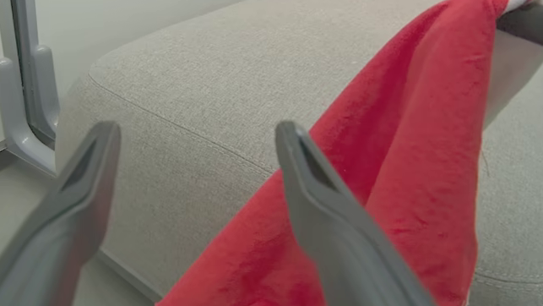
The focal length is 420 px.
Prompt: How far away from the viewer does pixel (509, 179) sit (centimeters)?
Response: 39.2 cm

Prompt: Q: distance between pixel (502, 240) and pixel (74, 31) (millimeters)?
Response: 760 mm

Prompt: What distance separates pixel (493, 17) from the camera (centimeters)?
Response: 17.9 cm

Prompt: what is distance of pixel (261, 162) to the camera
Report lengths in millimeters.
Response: 377 mm

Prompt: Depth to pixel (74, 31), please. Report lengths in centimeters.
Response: 75.4 cm

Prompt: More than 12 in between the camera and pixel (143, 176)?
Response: yes

